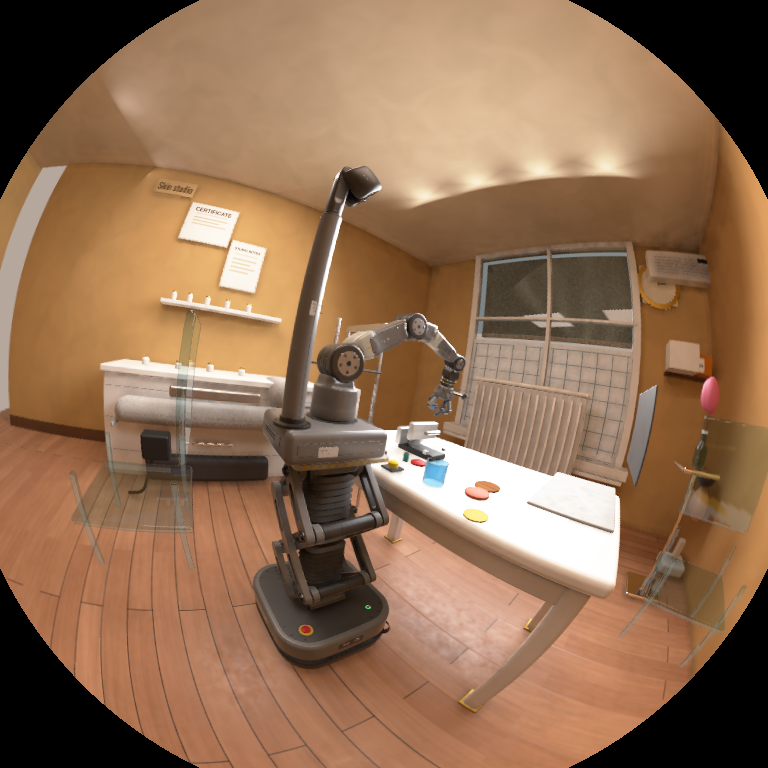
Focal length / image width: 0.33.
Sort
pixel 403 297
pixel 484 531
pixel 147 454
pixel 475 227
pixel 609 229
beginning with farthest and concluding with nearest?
pixel 403 297 > pixel 475 227 > pixel 609 229 > pixel 147 454 > pixel 484 531

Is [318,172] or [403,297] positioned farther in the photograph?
[403,297]

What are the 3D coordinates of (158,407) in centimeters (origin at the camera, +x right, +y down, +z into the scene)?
(-157.0, 16.4, 129.8)

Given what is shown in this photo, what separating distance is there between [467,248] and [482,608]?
376.6 cm

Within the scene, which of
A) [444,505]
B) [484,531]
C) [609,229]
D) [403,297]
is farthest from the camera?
[403,297]

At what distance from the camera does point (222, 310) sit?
6.742 ft

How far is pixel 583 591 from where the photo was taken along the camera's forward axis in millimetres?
277

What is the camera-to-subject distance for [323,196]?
230.8 cm

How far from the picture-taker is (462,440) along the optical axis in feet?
10.765

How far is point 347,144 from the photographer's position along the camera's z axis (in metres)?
1.480

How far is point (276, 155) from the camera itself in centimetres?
157.1

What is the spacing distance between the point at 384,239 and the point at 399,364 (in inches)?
72.95

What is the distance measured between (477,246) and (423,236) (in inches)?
29.01

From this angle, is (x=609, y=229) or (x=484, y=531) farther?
(x=609, y=229)

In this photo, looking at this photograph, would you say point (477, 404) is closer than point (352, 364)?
No

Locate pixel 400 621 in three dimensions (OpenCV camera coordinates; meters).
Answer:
(0.076, 1.088, 0.819)

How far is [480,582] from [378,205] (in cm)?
349.5

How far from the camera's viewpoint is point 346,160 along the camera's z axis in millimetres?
1696

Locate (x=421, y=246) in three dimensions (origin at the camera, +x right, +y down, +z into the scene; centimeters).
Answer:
(53.7, -196.8, 329.0)

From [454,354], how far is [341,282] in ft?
8.139

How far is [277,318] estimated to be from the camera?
2.428 meters

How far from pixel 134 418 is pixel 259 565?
129.7 cm

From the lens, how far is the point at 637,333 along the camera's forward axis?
1.604 metres
